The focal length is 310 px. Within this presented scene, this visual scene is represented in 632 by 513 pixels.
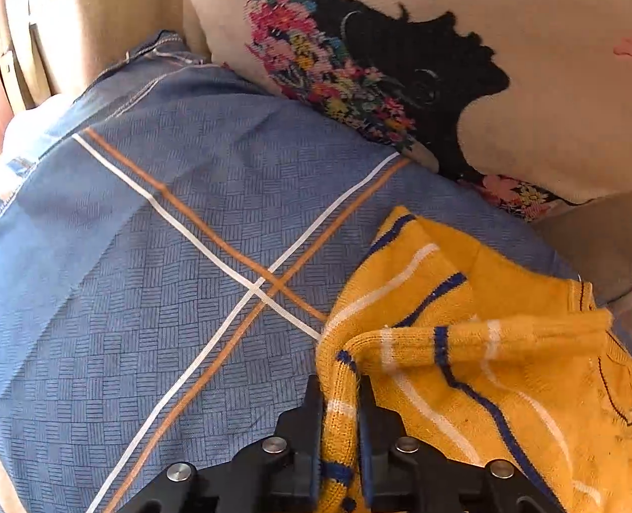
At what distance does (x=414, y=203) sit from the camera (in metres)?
0.178

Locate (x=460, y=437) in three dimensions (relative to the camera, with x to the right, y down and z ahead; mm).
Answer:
(55, 68, 94)

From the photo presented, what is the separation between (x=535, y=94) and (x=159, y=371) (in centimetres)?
20.7

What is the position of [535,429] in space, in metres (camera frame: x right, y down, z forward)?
(0.094, 0.071, 0.092)

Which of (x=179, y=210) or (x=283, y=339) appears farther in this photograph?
(x=179, y=210)

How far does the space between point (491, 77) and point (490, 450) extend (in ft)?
0.514

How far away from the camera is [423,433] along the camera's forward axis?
9.6cm

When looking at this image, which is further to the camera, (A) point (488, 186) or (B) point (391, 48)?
(A) point (488, 186)

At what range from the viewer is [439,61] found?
11.2cm

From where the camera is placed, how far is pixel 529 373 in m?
0.107

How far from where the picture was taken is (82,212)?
157mm

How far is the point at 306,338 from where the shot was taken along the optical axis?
0.443ft

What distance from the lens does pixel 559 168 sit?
125 millimetres

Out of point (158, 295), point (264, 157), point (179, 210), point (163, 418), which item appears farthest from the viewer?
point (264, 157)

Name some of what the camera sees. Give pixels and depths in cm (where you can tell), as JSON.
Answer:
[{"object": "cream pillow", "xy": [565, 73]}, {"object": "blue checked sheet", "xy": [128, 319], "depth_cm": 13.0}]

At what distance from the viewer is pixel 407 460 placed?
6.3 centimetres

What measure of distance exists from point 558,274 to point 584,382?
9.5 centimetres

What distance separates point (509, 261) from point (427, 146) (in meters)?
0.086
